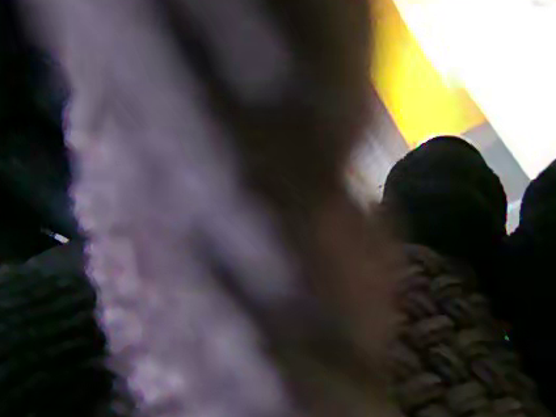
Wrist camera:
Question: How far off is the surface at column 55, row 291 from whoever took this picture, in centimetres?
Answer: ~7 centimetres

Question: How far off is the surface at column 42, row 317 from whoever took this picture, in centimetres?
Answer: ~7 centimetres

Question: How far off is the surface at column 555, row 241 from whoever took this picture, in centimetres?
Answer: ~8 centimetres

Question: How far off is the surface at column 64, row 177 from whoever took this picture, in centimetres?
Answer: ~17 centimetres

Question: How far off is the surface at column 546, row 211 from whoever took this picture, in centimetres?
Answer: ~8 centimetres

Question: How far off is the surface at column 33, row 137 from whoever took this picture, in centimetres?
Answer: ~17 centimetres

